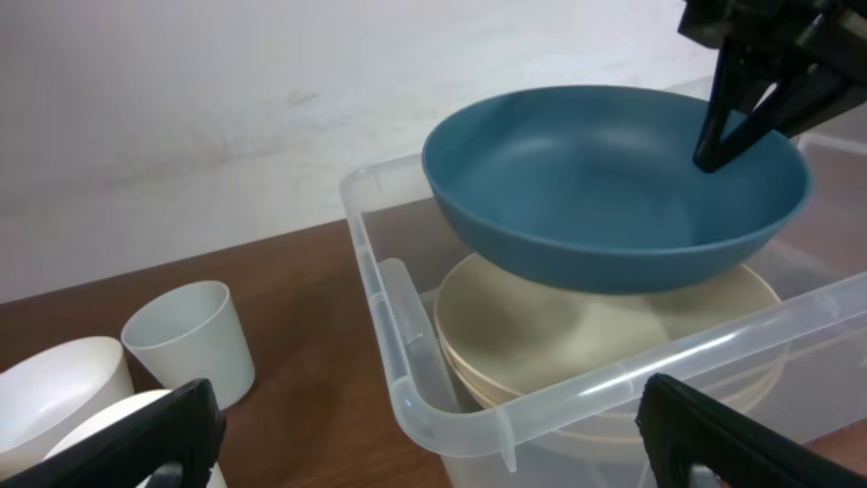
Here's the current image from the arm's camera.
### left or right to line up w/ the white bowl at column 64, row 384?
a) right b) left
b)

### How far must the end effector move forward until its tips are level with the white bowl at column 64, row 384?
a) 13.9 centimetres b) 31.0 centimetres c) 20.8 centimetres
c)

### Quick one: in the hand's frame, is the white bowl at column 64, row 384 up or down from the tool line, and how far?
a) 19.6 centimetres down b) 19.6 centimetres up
a)

